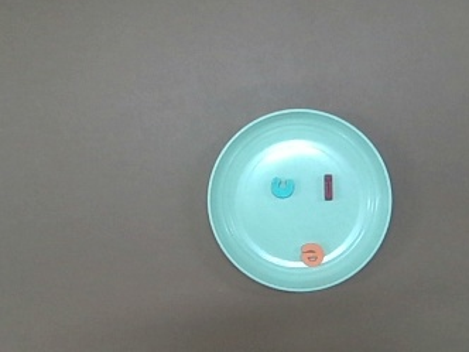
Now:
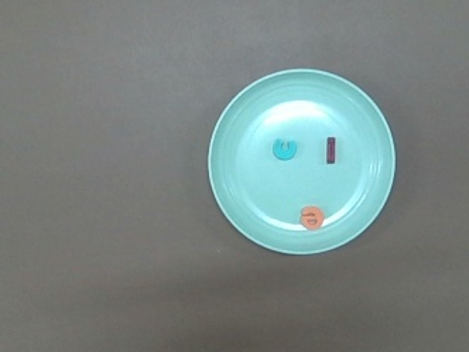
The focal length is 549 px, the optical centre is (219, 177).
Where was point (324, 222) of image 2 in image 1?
[324, 259]
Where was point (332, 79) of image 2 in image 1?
[326, 118]
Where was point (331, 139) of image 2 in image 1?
[328, 176]
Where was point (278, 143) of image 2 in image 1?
[276, 182]
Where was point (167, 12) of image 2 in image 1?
[164, 58]
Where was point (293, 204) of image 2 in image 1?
[293, 241]
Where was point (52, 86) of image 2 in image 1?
[55, 133]
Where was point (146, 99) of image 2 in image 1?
[146, 143]
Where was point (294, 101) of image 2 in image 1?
[290, 140]
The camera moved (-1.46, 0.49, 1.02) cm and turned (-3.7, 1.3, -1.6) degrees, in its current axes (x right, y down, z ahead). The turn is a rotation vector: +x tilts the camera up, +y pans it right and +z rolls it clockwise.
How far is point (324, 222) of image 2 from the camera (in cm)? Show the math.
Same point in image 1: (324, 259)
Lens distortion: small
Without the rotation = (324, 259) rotated by (3.7, -1.3, 1.6) degrees = (309, 225)
Disparity in x = 309 - 324 = -15 px
Pixels from centre = 309 - 219 = 90 px
Depth = (focal length * move right - pixels from centre * move ahead) / disparity = (549 * (-1.46) - 90 * 1.02) / (-15) = (-801.54 - 91.8) / (-15) = -893.34 / (-15) = 59.6 cm
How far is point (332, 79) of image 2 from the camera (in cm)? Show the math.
Same point in image 1: (326, 118)
Lens distortion: small
Without the rotation = (326, 118) rotated by (3.7, -1.3, 1.6) degrees = (316, 85)
Disparity in x = 316 - 332 = -16 px
Pixels from centre = 316 - 219 = 97 px
Depth = (focal length * move right - pixels from centre * move ahead) / disparity = (549 * (-1.46) - 97 * 1.02) / (-16) = (-801.54 - 98.94) / (-16) = -900.48 / (-16) = 56.3 cm
